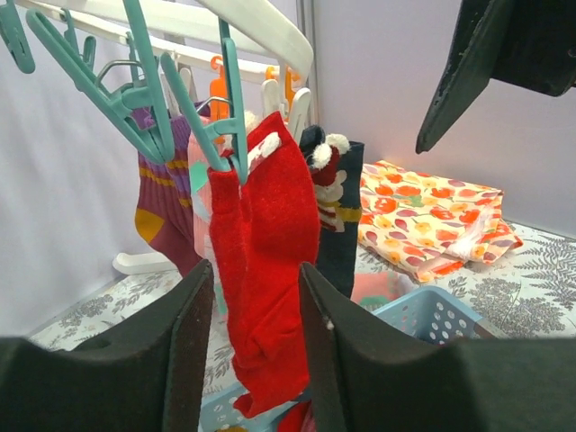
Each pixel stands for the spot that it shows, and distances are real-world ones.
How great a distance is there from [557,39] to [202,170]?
293mm

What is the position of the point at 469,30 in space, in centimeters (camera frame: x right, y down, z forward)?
(8.6, -8.8, 18.9)

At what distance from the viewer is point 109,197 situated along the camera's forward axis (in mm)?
591

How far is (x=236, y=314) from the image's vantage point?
0.19 m

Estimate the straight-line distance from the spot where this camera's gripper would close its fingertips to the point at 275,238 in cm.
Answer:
6.7

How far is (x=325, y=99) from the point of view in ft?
2.90

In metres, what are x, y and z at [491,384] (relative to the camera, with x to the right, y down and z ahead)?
(0.017, 0.014, 0.033)

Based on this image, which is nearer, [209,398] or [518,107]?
[209,398]

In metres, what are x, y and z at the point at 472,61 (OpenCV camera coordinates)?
(0.090, -0.076, 0.195)

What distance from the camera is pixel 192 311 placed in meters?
0.10

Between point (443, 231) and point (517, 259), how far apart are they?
10.7cm

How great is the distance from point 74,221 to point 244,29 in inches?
20.12

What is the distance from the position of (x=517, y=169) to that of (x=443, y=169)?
0.13m

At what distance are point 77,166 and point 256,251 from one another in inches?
17.62

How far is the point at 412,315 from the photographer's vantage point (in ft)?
1.46

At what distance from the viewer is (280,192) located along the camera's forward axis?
0.682 feet

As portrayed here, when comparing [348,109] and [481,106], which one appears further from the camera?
[348,109]

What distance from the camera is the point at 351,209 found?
0.30 m

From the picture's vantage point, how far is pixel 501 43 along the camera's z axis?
21.9 centimetres

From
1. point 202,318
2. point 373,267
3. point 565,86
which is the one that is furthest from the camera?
point 373,267

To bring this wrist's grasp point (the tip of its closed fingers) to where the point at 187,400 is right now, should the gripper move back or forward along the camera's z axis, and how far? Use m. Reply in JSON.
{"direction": "back", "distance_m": 0.057}

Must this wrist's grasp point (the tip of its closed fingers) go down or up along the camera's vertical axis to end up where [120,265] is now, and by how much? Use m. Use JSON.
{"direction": "down", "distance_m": 0.061}

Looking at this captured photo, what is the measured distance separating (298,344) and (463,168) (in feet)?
2.09

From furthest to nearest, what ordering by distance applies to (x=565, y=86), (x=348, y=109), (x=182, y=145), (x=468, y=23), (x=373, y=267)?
(x=348, y=109)
(x=373, y=267)
(x=182, y=145)
(x=565, y=86)
(x=468, y=23)

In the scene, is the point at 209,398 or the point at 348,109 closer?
the point at 209,398

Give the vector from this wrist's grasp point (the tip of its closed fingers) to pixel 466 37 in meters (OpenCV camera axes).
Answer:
(0.097, -0.106, 0.041)

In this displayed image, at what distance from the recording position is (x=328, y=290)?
11.4 cm
